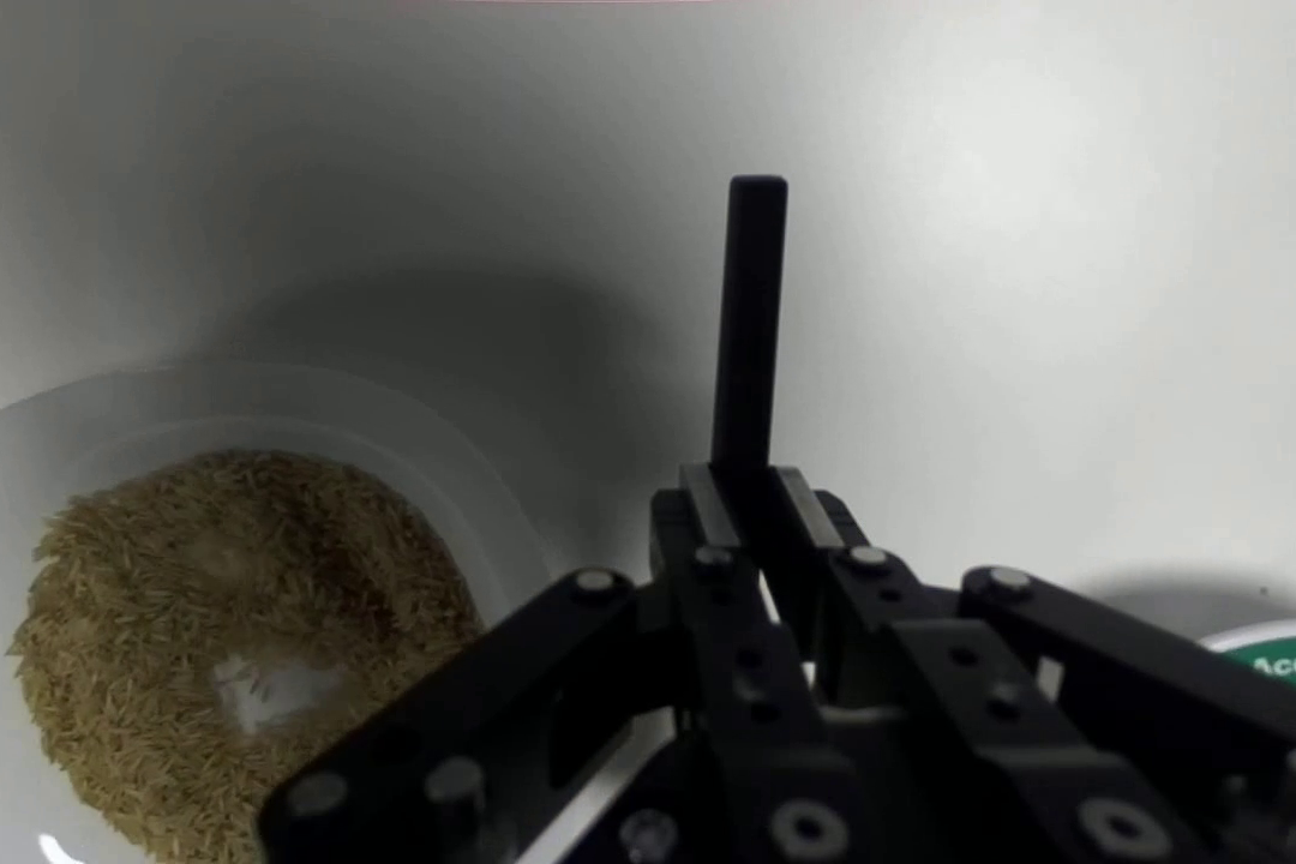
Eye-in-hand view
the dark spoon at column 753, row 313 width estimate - 0.01 meters
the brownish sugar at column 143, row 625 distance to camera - 0.29 meters
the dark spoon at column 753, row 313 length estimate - 0.05 meters
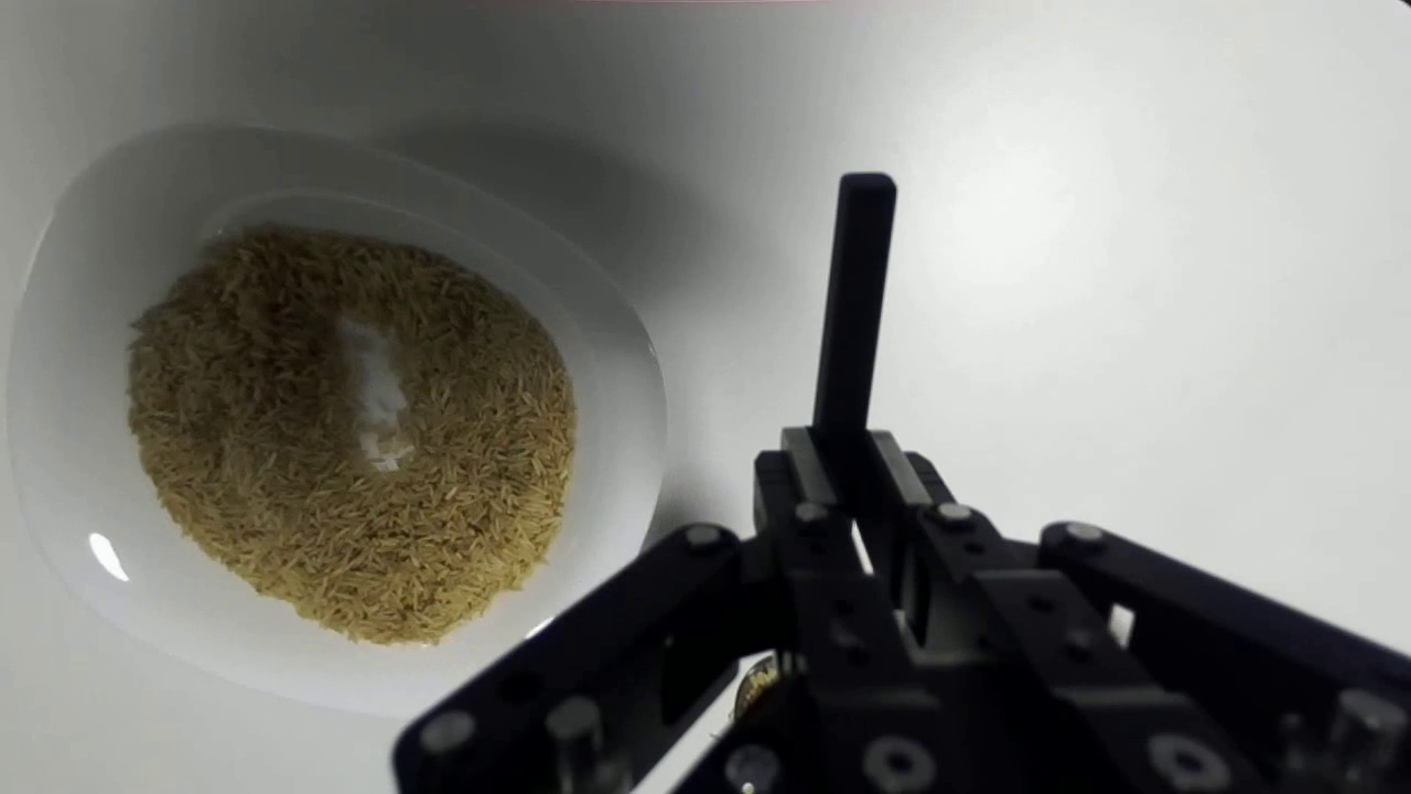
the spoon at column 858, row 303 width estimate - 0.01 meters
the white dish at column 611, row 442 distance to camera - 0.30 meters
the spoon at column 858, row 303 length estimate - 0.05 meters
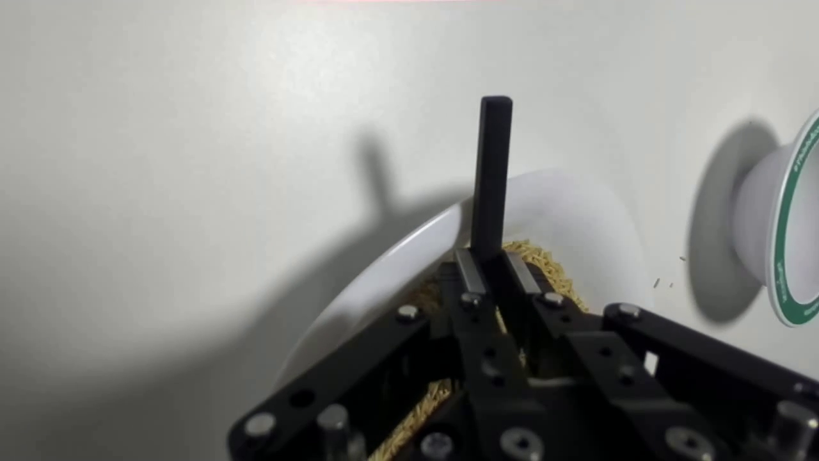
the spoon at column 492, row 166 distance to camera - 0.15 meters
